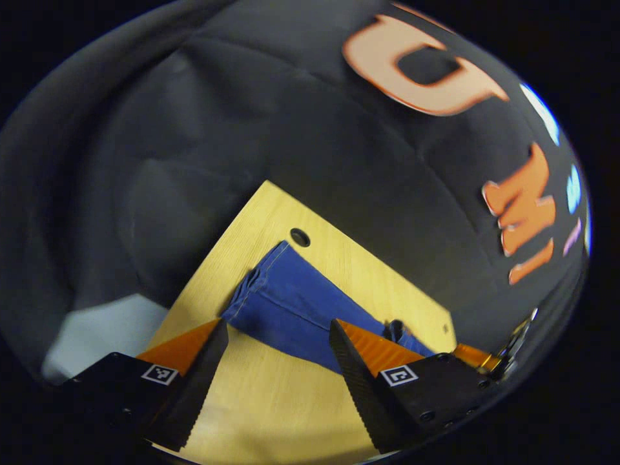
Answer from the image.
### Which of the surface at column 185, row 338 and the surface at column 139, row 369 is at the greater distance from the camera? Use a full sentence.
From the camera's viewpoint, the farther of the surface at column 185, row 338 and the surface at column 139, row 369 is the surface at column 185, row 338.

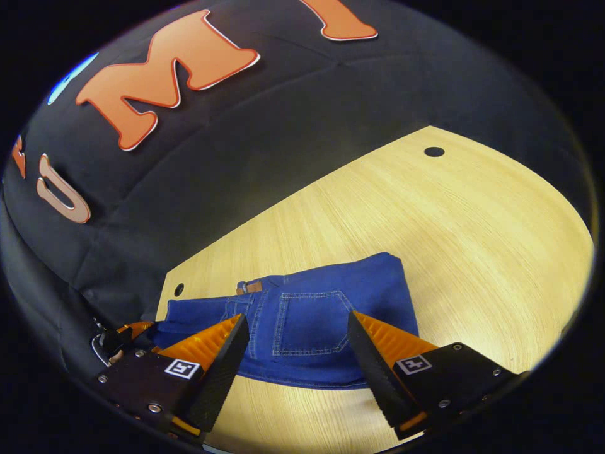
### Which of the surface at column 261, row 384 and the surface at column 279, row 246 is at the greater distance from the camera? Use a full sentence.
From the camera's viewpoint, the farther of the surface at column 261, row 384 and the surface at column 279, row 246 is the surface at column 279, row 246.

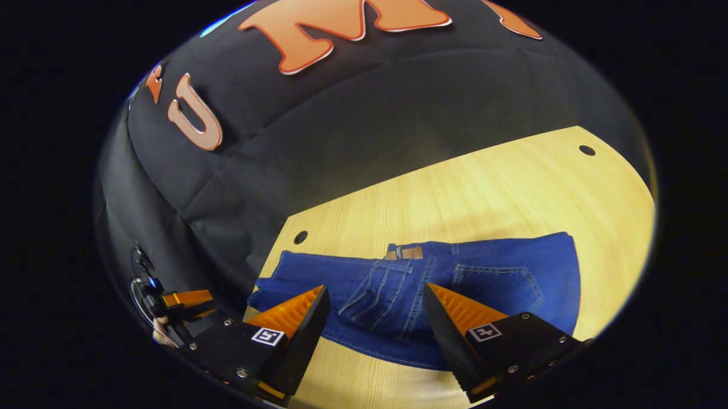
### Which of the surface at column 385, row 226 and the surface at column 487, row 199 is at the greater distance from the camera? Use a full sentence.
From the camera's viewpoint, the farther of the surface at column 385, row 226 and the surface at column 487, row 199 is the surface at column 385, row 226.

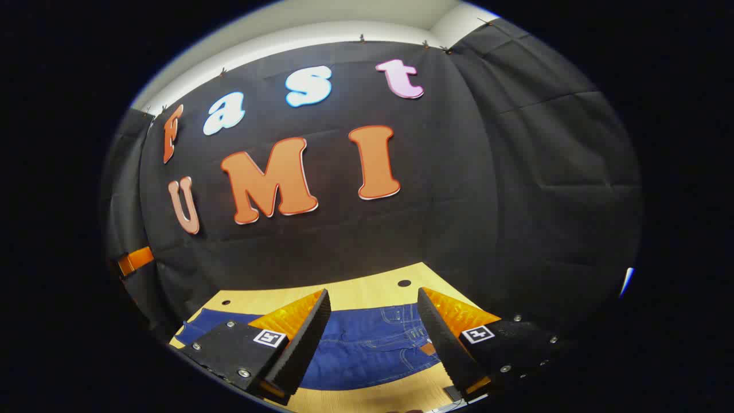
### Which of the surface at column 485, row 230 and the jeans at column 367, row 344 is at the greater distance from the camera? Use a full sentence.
From the camera's viewpoint, the farther of the surface at column 485, row 230 and the jeans at column 367, row 344 is the surface at column 485, row 230.

